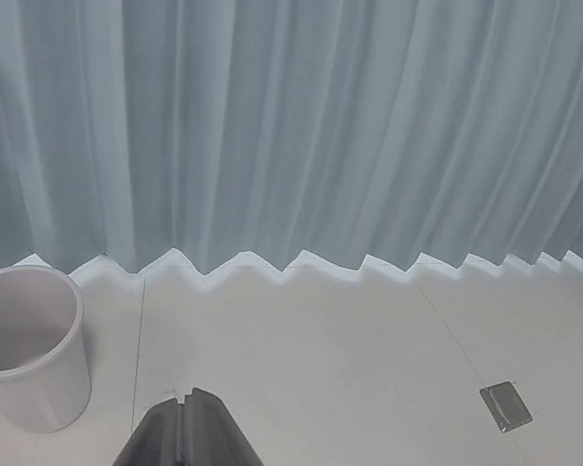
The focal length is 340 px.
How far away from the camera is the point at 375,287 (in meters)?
0.926

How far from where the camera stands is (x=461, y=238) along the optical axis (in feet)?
3.386

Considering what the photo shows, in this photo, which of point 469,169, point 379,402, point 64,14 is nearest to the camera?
point 64,14

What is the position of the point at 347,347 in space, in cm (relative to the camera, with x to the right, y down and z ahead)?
(12.8, 24.8, 74.8)

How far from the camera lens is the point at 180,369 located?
627 millimetres

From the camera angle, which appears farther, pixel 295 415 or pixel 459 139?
pixel 459 139

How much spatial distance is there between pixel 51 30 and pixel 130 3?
6.48 inches

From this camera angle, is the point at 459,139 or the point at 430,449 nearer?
the point at 430,449

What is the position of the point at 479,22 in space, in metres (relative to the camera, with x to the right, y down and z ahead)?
(0.433, -0.437, 0.658)

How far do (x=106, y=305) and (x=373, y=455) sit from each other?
0.641 meters

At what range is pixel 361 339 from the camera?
0.775 meters

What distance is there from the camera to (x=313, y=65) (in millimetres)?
641

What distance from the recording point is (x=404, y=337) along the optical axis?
799mm

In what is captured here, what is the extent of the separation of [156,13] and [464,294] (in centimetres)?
101.9

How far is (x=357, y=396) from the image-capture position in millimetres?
650

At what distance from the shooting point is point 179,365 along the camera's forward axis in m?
0.634

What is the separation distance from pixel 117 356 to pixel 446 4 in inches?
38.92

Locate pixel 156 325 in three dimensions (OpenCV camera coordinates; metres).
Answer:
(-0.291, 0.210, 0.702)

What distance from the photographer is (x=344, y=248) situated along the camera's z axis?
96.6 cm

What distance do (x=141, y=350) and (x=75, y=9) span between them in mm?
701

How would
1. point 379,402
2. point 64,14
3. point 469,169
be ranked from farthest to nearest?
point 469,169, point 379,402, point 64,14

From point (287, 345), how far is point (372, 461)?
0.284m
